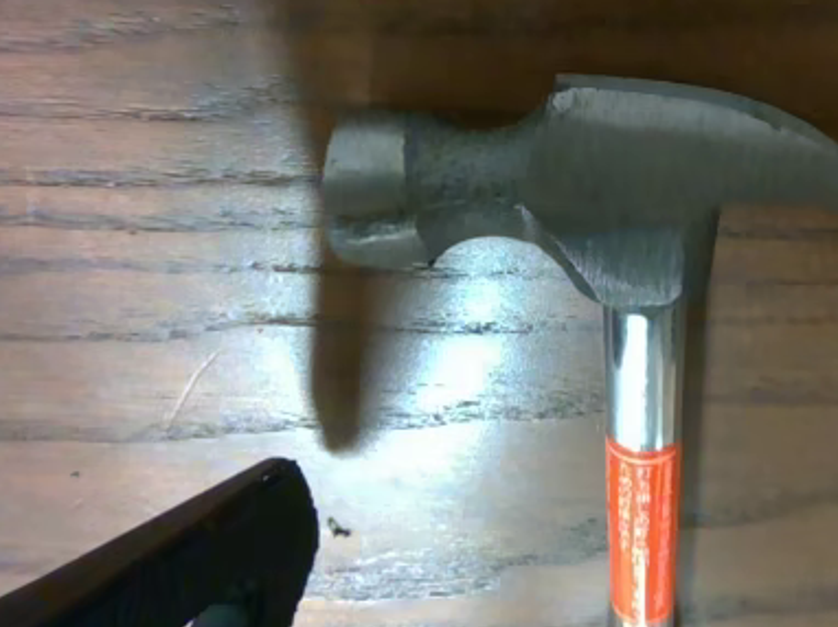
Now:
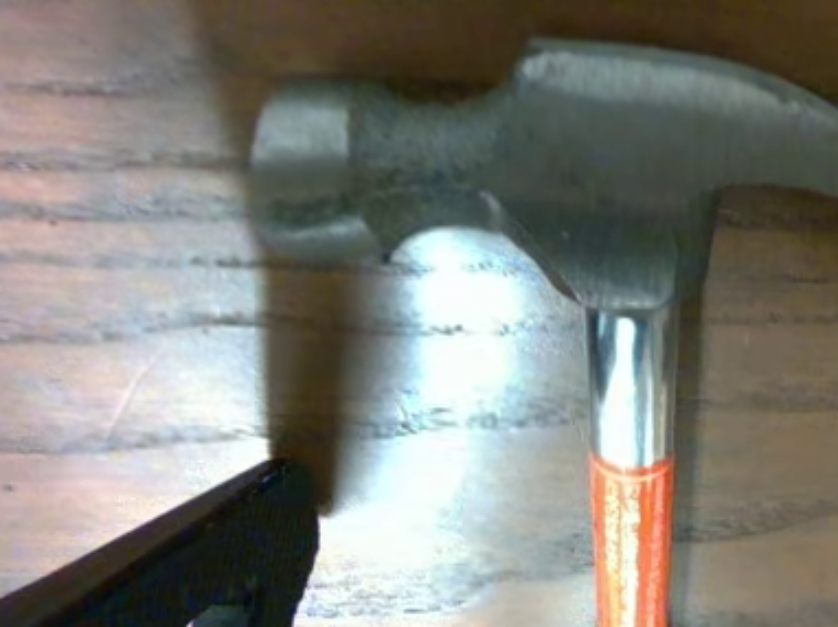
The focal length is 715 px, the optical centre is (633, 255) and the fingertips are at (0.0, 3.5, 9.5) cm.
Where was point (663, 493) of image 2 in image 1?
[672, 476]
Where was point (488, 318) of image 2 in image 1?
[514, 318]
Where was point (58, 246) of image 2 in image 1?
[136, 254]
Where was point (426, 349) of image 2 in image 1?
[458, 347]
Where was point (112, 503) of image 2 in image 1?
[168, 489]
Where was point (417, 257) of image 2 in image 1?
[453, 263]
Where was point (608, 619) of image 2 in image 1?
[621, 595]
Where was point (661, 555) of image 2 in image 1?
[669, 535]
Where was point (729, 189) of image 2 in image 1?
[728, 205]
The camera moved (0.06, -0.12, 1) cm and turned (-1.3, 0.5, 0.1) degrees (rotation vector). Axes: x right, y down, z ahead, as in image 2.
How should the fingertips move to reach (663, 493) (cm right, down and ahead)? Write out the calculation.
Same point in image 1: (672, 476)
Lens distortion: small
With the camera's turn undone = (672, 476) rotated by (1.3, -0.5, -0.1) degrees = (666, 458)
Disparity in y = 458 − 493 = -35 px
Pixels from centre = 458 − 255 = 203 px
Depth = (focal length × move down − pixels from centre × move ahead) ÷ disparity = (715 × (-0.12) − 203 × 1) ÷ (-35) = (-85.8 − 203) ÷ (-35) = -288.8 ÷ (-35) = 8.3 cm
Right of the camera = (x − centre x) × depth ÷ focal length = (663 − 633) × 8.3 ÷ 715 = 0.3 cm
Down from the camera = (y − centre y) × depth ÷ focal length = (493 − 255) × 8.3 ÷ 715 = 2.8 cm
Offset = (right, down, depth) − fingertips = (0.3, 2.8, 8.3) − (0.0, 3.5, 9.5) = (0.3, -0.7, -1.2) cm
Between the fingers? maybe
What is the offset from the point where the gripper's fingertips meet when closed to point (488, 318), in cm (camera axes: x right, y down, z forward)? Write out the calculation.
Same point in image 1: (514, 318)
Lens distortion: small
With the camera's turn undone = (514, 318) rotated by (1.3, -0.5, -0.1) degrees = (508, 302)
Disparity in x = 508 − 488 = 20 px
Pixels from centre = 508 − 633 = -125 px
Depth = (focal length × move right − pixels from centre × move ahead) ÷ disparity = (715 × 0.06 − (-125) × 1) ÷ 20 = (42.9 − (-125)) ÷ 20 = 167.9 ÷ 20 = 8.4 cm
Right of the camera = (x − centre x) × depth ÷ focal length = (488 − 633) × 8.4 ÷ 715 = -1.7 cm
Down from the camera = (y − centre y) × depth ÷ focal length = (318 − 255) × 8.4 ÷ 715 = 0.7 cm
Offset = (right, down, depth) − fingertips = (-1.7, 0.7, 8.4) − (0.0, 3.5, 9.5) = (-1.7, -2.8, -1.1) cm
Between the fingers? no
